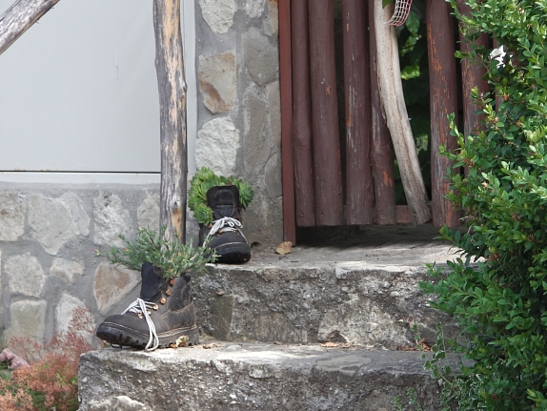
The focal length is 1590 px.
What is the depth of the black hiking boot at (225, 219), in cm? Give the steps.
Endpoints: (212, 186), (228, 264)
Physical span ≈ 32.3 cm
Span in the image = sqrt((228 - 212)^2 + (264 - 186)^2) = 80 px
Depth = focal length * physical span / span in the image = 1590 * 32.3 / 80 = 642.0 cm
